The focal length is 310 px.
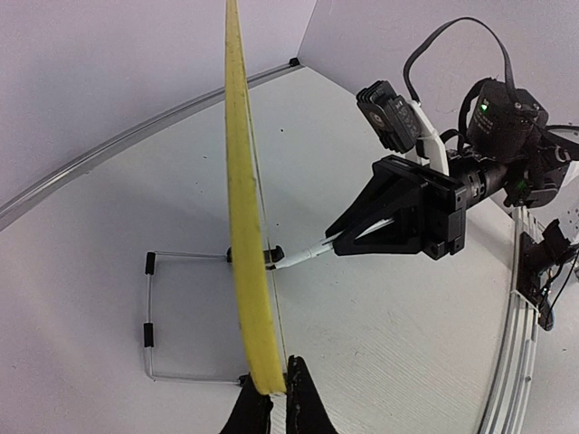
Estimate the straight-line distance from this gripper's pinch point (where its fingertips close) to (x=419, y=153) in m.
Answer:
0.213

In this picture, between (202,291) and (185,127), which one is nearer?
(202,291)

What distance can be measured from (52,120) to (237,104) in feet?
1.445

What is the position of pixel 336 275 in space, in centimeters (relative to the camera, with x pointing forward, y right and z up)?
(41.9, 7.6, -8.9)

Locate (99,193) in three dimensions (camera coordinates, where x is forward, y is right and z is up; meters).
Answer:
(0.394, -0.266, 0.027)

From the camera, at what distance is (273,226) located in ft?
1.447

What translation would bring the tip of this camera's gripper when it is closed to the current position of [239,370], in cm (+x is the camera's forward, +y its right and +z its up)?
(21.7, -4.8, -12.5)

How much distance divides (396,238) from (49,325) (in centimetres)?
38.7

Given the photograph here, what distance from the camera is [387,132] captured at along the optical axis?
223 millimetres

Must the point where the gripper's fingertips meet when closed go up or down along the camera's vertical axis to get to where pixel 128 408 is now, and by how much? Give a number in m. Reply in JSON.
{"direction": "down", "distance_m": 0.155}

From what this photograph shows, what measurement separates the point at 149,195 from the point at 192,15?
12.58 inches

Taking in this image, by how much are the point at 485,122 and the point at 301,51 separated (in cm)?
73.7

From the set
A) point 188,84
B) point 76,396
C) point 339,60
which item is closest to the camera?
point 76,396

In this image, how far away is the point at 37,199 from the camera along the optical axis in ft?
1.194

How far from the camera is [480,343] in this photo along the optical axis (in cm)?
40.5

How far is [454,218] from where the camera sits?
21.7cm

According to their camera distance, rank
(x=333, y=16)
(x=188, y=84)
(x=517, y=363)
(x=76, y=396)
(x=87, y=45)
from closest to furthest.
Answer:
1. (x=76, y=396)
2. (x=87, y=45)
3. (x=517, y=363)
4. (x=188, y=84)
5. (x=333, y=16)

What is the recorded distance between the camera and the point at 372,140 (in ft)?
2.122

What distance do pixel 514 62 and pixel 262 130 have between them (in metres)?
0.586

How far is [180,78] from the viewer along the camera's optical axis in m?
0.533

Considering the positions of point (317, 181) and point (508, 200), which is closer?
point (508, 200)

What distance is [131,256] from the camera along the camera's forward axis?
35.6cm

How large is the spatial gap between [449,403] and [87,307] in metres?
0.493

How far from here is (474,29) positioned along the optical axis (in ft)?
1.676

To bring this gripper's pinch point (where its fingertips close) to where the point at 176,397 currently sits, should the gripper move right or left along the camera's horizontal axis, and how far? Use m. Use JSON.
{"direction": "left", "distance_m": 0.112}

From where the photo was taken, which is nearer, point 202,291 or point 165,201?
point 202,291

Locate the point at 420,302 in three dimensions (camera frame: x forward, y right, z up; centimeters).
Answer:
(42.6, 21.2, -13.9)
